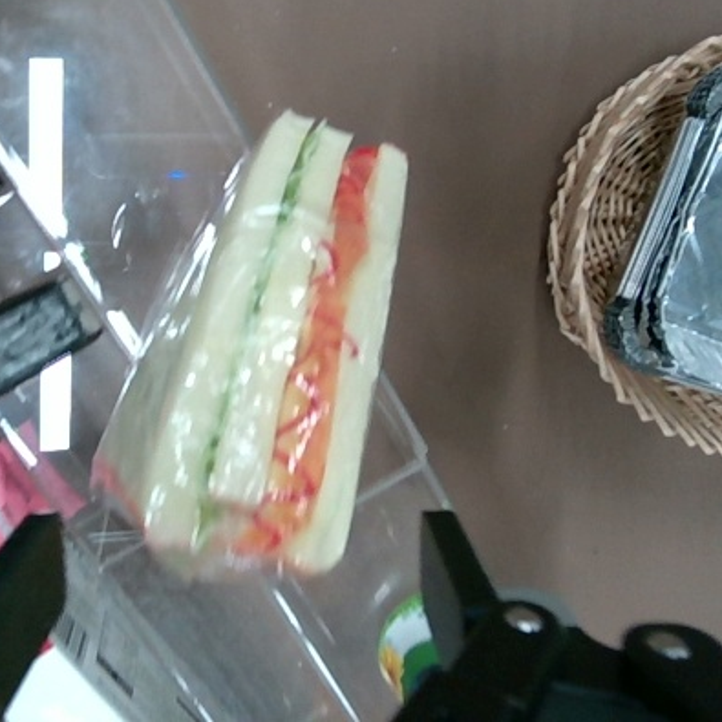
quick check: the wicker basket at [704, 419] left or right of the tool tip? right
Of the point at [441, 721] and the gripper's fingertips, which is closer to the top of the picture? the gripper's fingertips
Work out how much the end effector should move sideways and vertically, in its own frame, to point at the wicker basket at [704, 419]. 23.8 centimeters to the right; 5.1 centimeters down
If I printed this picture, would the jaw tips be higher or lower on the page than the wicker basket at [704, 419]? lower
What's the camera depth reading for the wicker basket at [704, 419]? 38.8 centimeters
